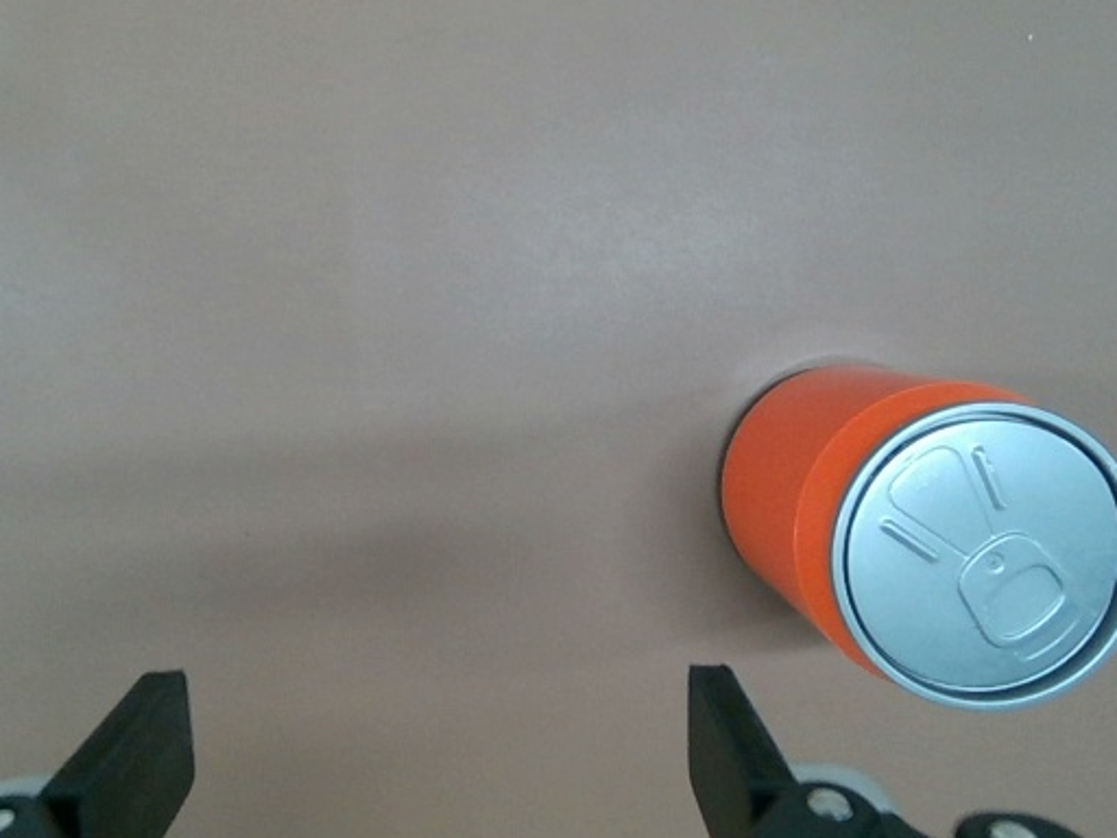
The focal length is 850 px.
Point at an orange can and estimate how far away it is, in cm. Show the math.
Location: (954, 531)
Endpoints: (860, 665), (1004, 391)
Apparent size = √((1004 − 860)² + (665 − 391)²) = 310 px
True size ≈ 16.6 cm
Depth = focal length × true size / apparent size = 850 × 16.6 / 310 = 45.5 cm
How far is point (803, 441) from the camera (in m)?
0.514
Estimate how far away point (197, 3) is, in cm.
63.2
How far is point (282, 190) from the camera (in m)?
0.639
